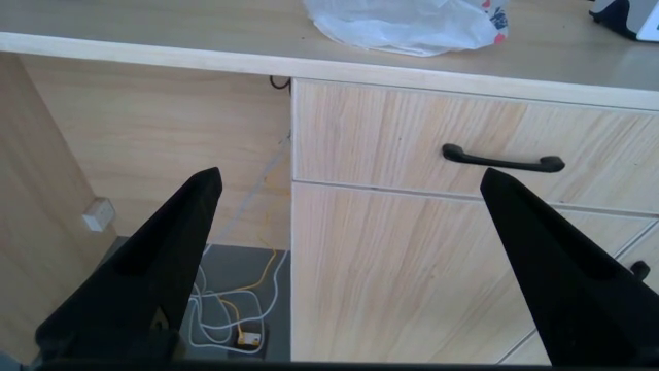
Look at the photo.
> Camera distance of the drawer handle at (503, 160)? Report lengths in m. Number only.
0.37
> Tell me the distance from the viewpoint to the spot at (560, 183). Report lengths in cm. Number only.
39
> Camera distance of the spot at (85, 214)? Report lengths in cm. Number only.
108
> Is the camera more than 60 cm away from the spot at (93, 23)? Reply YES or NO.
NO.
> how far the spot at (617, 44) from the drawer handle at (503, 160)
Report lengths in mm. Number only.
199
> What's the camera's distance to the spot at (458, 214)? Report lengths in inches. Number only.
17
